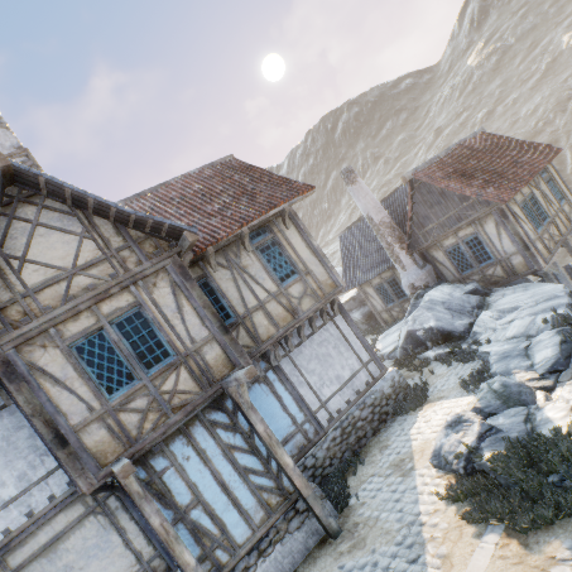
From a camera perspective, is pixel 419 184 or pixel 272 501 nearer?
pixel 272 501

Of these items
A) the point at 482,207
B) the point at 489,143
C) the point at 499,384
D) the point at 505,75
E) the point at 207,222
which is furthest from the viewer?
the point at 505,75

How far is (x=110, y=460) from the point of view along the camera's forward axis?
7.13 m

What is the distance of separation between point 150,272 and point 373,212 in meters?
13.0

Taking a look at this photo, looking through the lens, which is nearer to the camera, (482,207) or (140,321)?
(140,321)

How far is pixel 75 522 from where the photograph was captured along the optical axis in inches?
327

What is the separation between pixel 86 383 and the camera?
24.3ft

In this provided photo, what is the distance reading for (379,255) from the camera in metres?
21.7

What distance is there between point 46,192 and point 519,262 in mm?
16274

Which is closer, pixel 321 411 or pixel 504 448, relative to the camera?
pixel 504 448

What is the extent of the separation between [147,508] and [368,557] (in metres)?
4.14

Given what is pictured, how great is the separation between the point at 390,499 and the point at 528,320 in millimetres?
6569

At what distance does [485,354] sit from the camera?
11.6 m

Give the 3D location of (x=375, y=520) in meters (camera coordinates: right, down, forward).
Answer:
(1.83, 4.81, 7.93)

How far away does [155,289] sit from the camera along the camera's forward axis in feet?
28.3

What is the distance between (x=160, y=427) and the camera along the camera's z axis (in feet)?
25.1

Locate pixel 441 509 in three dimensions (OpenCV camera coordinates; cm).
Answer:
(282, 409, 714)

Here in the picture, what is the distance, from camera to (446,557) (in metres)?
6.09

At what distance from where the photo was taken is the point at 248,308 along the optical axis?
422 inches

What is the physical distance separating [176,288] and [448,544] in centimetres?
700

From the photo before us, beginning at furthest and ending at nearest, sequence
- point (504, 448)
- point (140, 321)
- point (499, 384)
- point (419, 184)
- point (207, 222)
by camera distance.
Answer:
point (419, 184) > point (207, 222) > point (499, 384) > point (140, 321) > point (504, 448)

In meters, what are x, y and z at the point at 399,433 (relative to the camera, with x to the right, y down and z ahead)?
(3.07, 4.03, 10.76)

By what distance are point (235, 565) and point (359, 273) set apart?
17221 millimetres
